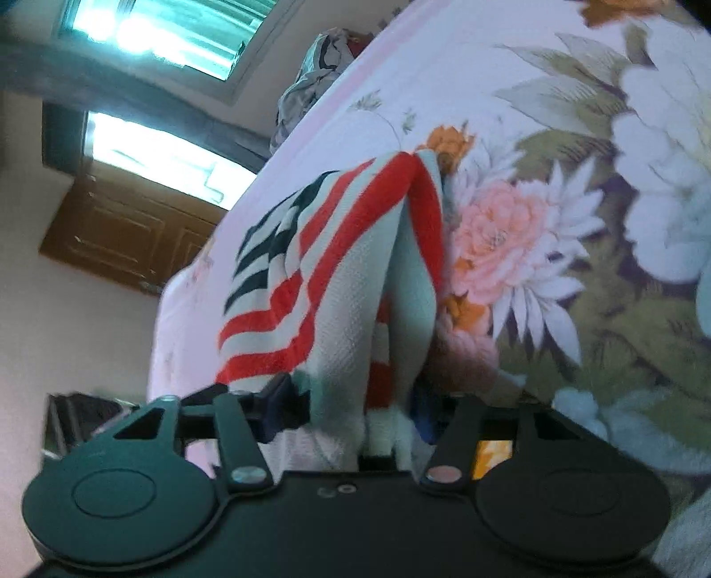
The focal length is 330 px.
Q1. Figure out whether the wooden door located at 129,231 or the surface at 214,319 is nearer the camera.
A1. the surface at 214,319

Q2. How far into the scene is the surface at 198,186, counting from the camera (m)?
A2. 3.735 m

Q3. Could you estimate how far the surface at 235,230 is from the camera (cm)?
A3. 53.1 cm

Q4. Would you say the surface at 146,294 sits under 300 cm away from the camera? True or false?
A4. true

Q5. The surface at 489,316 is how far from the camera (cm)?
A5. 12.5 cm

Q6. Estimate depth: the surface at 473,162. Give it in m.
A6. 0.153 m

